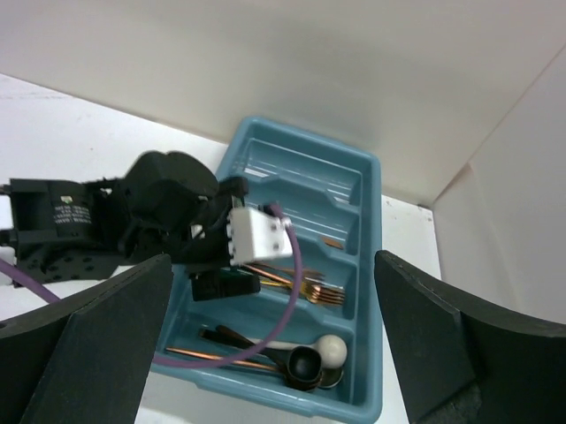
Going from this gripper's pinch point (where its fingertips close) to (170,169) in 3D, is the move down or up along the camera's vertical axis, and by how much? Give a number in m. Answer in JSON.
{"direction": "up", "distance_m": 0.056}

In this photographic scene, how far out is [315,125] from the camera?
71.8 centimetres

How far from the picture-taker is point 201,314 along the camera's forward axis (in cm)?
50.3

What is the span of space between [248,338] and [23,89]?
2.327 ft

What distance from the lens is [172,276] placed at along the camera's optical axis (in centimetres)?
14.8

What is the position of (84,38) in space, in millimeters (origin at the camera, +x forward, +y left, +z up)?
(657, 382, 335)

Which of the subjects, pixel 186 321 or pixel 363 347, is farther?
pixel 186 321

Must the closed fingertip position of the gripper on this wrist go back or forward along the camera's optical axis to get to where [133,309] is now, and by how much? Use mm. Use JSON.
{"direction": "back", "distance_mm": 38}

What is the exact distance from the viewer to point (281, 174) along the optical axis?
64.0cm

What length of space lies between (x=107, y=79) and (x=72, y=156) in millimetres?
186

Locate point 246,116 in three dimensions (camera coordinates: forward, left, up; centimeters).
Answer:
(72.8, 8.0, 20.5)

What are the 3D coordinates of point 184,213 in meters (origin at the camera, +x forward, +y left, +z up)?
(0.306, 0.088, 0.001)

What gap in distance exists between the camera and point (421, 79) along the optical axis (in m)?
0.609

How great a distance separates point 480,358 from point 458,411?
0.019 metres

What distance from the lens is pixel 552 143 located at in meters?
0.510

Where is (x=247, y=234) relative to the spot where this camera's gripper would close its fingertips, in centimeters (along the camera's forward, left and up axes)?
(19.1, 3.1, -0.1)

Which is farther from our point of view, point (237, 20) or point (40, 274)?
point (237, 20)

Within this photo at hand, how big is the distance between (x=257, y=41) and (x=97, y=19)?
0.974ft

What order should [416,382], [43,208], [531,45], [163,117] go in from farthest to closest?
[163,117], [531,45], [43,208], [416,382]

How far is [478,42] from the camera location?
54.8 cm

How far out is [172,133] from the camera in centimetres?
75.5

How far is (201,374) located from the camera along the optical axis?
0.385m

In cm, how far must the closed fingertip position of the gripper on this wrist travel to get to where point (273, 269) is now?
43.4

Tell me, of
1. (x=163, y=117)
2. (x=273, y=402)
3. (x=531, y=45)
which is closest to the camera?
(x=273, y=402)

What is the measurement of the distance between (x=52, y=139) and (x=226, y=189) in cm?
49.0

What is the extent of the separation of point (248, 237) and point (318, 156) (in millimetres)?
420

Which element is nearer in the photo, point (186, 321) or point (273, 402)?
point (273, 402)
